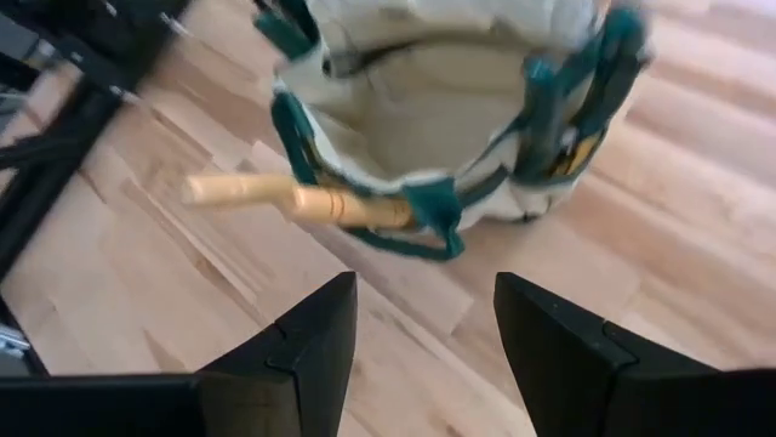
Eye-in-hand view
Prompt: How far in the gripper's pointing direction does the bag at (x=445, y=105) lie beyond the fingertips?
Response: 27.2 centimeters

Prompt: What left-right shift would put the TCP in line with the bag?
Response: Right: 3.4 centimeters

Prompt: In the wrist cam view, is the bag up or down from where the gripper points, and by how much?
Response: Up: 2.7 centimeters

